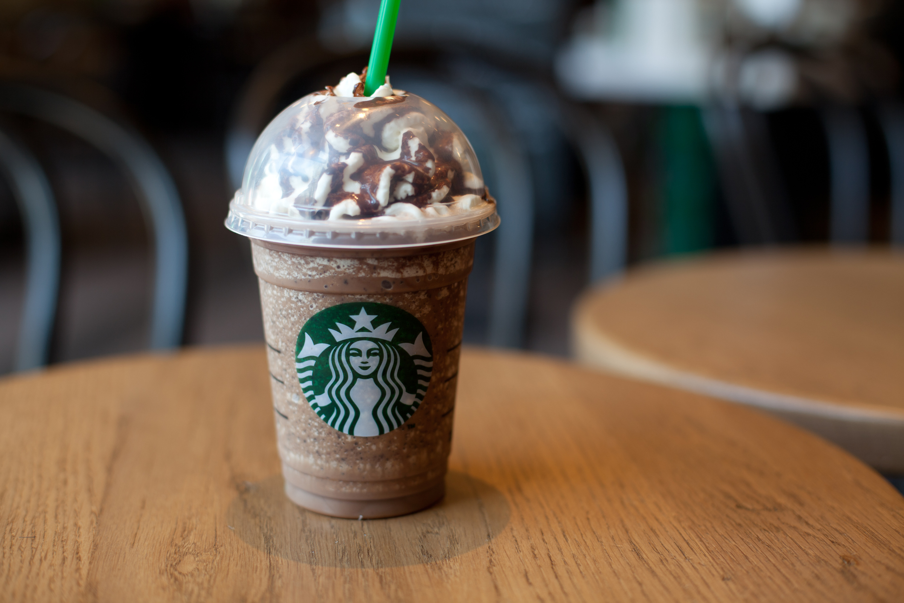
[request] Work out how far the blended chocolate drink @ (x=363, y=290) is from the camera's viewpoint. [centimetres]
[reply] 44.6 cm
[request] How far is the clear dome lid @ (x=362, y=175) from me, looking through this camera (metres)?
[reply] 0.439 m
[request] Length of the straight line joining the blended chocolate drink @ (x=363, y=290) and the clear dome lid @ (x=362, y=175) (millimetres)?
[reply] 42 mm
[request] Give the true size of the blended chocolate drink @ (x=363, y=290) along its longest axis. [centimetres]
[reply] 16.3 cm
